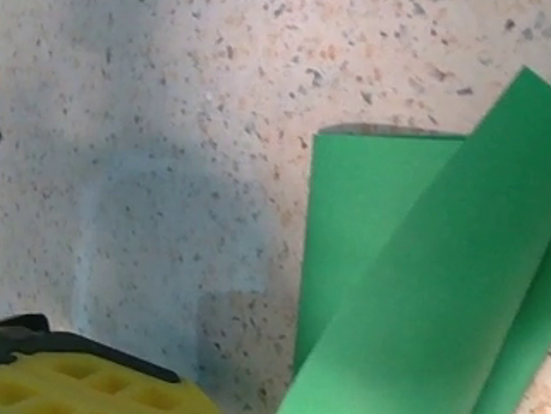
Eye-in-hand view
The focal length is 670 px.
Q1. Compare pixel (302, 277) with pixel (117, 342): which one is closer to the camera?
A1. pixel (302, 277)

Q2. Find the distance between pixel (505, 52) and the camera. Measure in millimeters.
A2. approx. 120 mm

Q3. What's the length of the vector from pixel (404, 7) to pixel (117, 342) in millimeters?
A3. approx. 159 mm

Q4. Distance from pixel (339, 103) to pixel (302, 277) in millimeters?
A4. approx. 41 mm

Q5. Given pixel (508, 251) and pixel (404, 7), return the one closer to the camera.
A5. pixel (508, 251)

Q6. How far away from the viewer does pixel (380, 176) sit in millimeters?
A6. approx. 139 mm

